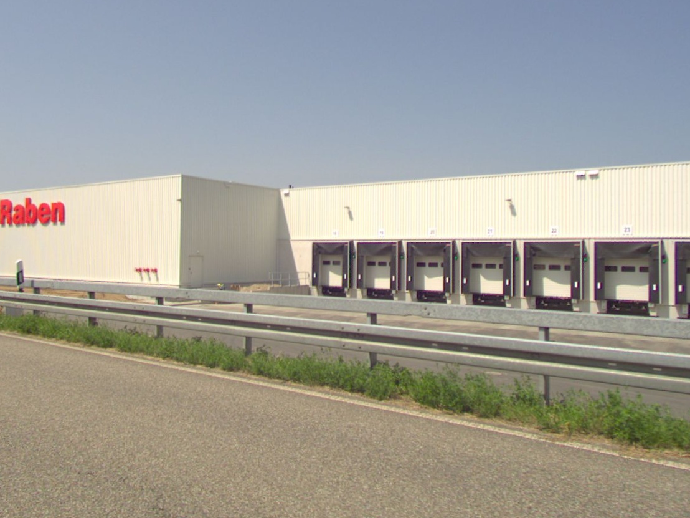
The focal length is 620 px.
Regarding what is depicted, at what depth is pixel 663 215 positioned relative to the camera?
120ft

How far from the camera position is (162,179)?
42365mm

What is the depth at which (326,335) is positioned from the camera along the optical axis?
2571cm

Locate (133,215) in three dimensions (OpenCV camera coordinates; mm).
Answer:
(-15454, -3041, 44040)

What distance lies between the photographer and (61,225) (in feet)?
160

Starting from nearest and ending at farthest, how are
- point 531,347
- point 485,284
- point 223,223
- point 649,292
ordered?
point 531,347
point 649,292
point 485,284
point 223,223

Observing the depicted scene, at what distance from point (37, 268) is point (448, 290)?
111 ft

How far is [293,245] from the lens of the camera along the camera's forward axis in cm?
4984

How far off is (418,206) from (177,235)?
1693 centimetres

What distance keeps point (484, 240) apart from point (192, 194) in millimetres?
19964

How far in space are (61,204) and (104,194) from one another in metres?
5.67

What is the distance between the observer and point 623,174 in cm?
3766

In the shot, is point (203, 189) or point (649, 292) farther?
point (203, 189)

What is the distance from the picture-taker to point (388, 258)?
150 ft

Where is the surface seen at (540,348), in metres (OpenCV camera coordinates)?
(6.89, 3.07, 23.06)

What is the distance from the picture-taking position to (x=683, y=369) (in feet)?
63.3

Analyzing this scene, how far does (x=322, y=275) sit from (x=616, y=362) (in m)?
30.4

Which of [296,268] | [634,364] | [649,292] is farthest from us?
[296,268]

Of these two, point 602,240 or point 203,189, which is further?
point 203,189

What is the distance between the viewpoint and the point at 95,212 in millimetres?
46381

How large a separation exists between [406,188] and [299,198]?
30.6 feet

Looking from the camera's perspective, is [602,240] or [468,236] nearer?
[602,240]

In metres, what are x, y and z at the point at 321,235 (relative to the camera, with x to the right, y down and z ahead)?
(-1.89, -1.77, 48.64)
